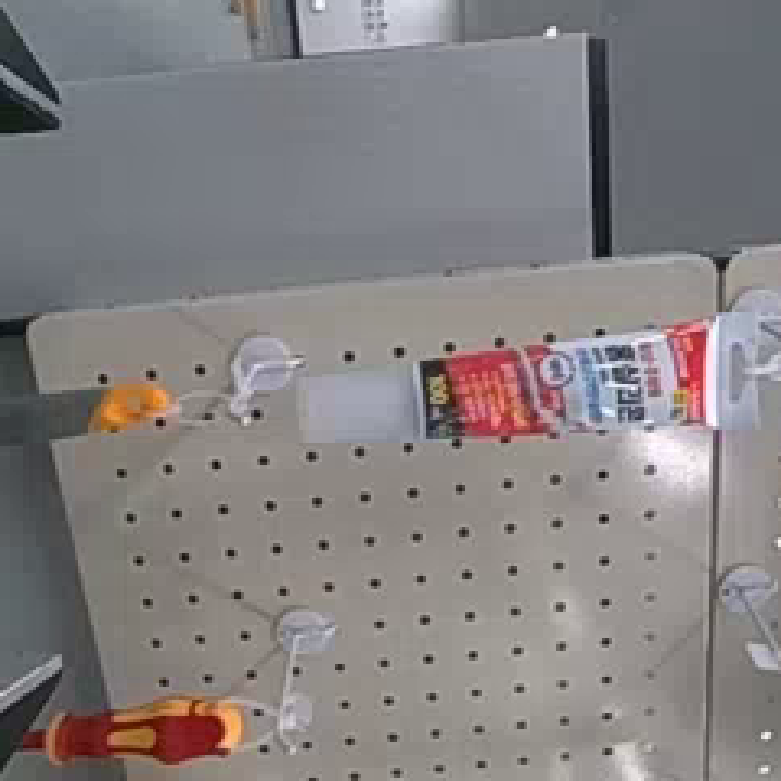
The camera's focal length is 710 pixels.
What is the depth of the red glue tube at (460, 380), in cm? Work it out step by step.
Real size ≈ 20.1 cm
Edges: (299, 387), (745, 370)
Apparent size = sqrt((745 - 299)^2 + (387 - 370)^2) = 446 px
Depth = focal length * real size / apparent size = 710 * 20.1 / 446 = 32.0 cm
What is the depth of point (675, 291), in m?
0.401
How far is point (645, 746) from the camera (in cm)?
47.9
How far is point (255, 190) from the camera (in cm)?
41.2
